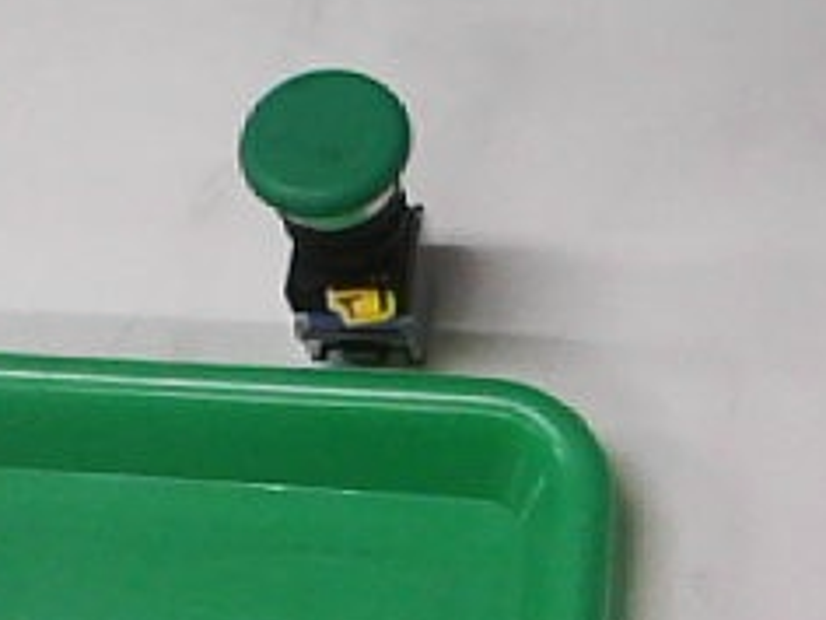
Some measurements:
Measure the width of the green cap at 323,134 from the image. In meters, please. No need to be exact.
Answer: Around 0.04 meters across.
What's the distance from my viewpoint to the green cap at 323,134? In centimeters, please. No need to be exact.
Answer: Estimated at 37 centimeters.
